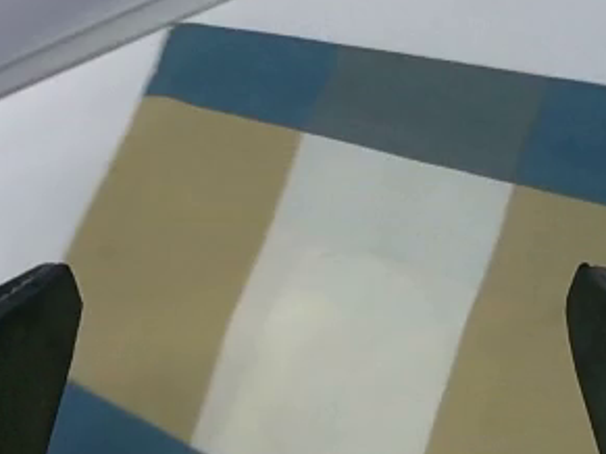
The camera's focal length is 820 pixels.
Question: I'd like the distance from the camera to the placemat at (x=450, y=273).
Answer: 0.436m

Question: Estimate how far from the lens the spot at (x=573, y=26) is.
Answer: 0.446m

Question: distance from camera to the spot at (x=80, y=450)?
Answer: 0.519m

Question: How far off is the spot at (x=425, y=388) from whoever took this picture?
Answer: 0.422m

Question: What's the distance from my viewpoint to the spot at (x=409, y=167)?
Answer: 0.466m

